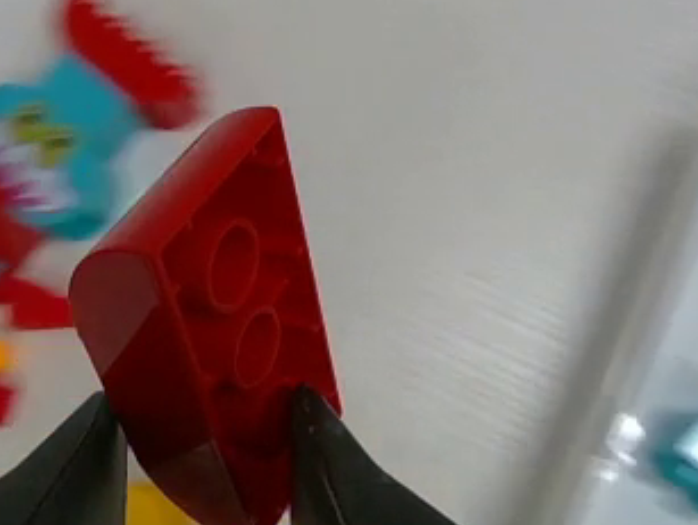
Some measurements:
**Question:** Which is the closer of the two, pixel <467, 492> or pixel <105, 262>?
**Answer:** That's pixel <105, 262>.

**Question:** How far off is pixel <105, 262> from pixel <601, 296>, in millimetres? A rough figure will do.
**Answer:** It comes to 257 mm.

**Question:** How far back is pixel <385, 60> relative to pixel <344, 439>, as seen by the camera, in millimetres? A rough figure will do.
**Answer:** Approximately 235 mm.

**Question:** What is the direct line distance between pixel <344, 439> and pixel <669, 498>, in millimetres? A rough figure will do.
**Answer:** Roughly 231 mm in a straight line.

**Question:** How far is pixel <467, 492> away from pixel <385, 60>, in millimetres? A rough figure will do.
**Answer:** Looks like 164 mm.

